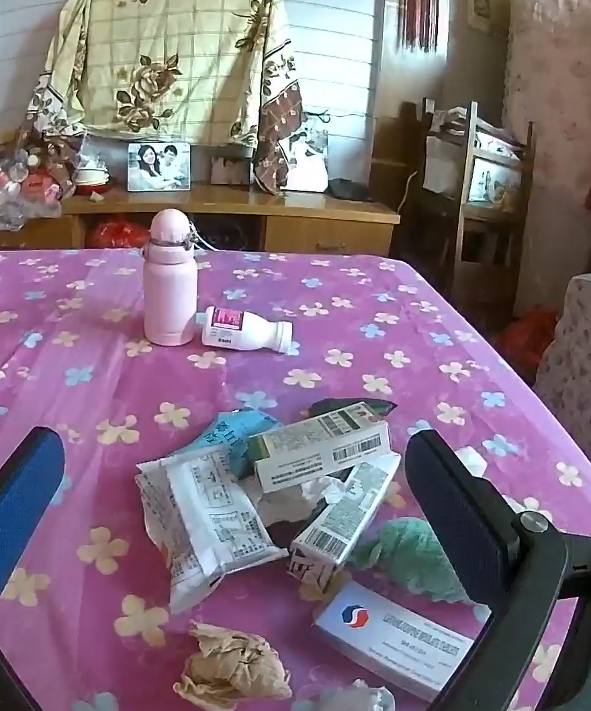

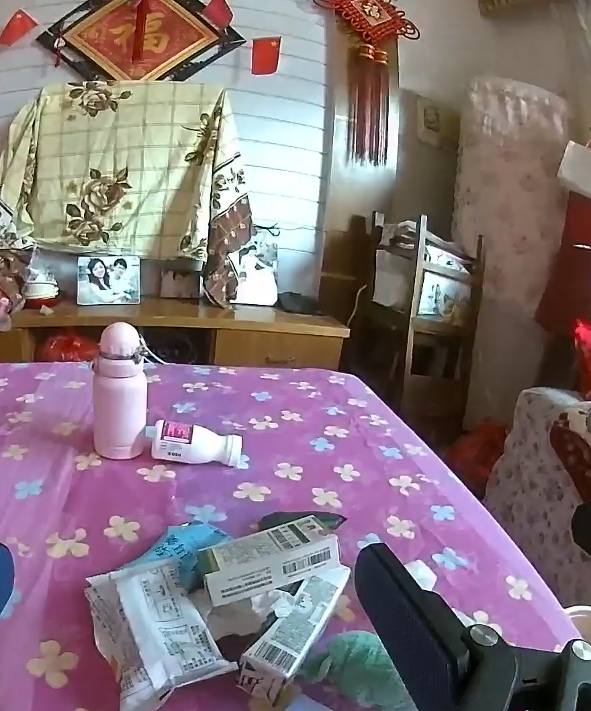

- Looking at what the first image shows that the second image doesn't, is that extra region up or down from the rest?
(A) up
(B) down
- (B)
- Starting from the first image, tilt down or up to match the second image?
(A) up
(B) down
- (A)
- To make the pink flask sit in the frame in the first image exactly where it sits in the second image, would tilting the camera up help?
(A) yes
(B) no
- (A)
